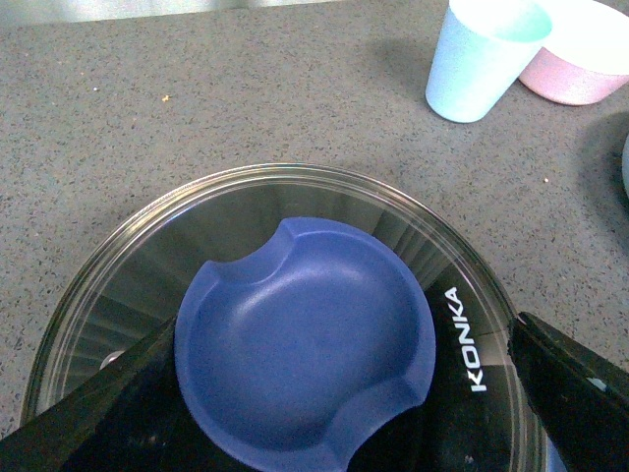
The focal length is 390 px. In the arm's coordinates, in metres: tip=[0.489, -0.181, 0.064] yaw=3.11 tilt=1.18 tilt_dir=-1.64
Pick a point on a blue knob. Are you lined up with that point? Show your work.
Blue knob: pixel (305, 344)
Spot straight below the gripper: (348, 324)
Error right in the picture ≈ -0.011 m
Error up in the picture ≈ -0.005 m
Picture right, in the arm's axes = (cos(yaw), sin(yaw)) = (cos(3.11), sin(3.11)) = (-1.000, 0.032)
Picture up, in the arm's axes = (-sin(yaw), cos(yaw)) = (-0.032, -1.000)
Move = error right × picture right + error up × picture up = -0.011 × (-1.000, 0.032) + (-0.005) × (-0.032, -1.000) = (0.011, 0.005) m
Target = tip + move = (0.489, -0.181) + (0.011, 0.005) = (0.500, -0.176) m
Length of the move = √(0.011² + 0.005²) = 0.012 m
Lined up (within 0.02 m)? 0.012 < 0.02, so yes
